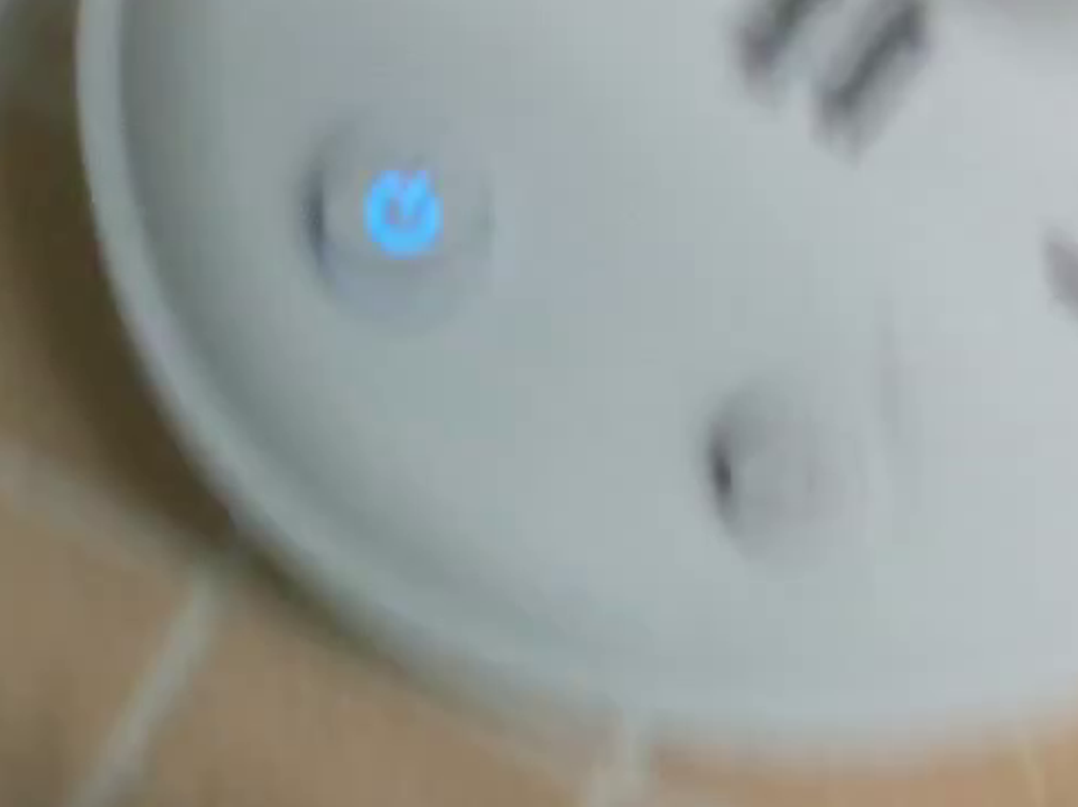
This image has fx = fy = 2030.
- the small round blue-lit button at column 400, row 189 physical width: 16 mm
